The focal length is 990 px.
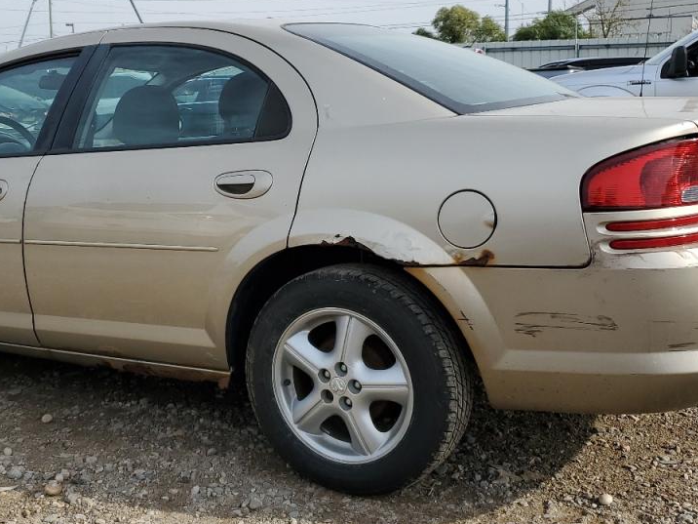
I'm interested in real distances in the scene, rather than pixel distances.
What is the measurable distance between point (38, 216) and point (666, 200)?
85.3 inches

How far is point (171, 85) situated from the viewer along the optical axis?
11.6ft

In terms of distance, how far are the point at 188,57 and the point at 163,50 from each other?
125 millimetres

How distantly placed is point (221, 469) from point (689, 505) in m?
1.51

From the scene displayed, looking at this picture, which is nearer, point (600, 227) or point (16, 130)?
point (600, 227)

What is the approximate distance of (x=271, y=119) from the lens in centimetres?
327

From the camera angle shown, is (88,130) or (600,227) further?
(88,130)

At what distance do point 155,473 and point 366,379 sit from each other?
0.89 m

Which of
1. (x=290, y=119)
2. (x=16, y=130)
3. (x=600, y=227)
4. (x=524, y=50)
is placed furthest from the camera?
(x=524, y=50)

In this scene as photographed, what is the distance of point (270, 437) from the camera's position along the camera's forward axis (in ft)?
10.7

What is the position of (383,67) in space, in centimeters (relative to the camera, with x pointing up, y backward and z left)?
(65, -331, -11)

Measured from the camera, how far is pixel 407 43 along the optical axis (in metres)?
3.86

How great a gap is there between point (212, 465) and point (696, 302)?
5.55 ft

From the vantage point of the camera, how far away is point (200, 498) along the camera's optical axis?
3222 mm

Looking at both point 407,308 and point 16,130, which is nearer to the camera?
point 407,308

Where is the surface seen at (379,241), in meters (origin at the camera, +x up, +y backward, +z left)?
(0.06, -2.97, -0.09)

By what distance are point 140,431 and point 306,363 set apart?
982 mm

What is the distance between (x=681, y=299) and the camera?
2.74 m

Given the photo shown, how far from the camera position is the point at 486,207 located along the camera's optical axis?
2853mm

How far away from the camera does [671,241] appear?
276 centimetres

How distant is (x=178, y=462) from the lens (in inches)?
138

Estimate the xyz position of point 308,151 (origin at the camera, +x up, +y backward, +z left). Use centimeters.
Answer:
(35, -315, 13)

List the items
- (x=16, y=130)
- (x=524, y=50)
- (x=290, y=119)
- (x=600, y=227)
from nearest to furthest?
(x=600, y=227)
(x=290, y=119)
(x=16, y=130)
(x=524, y=50)
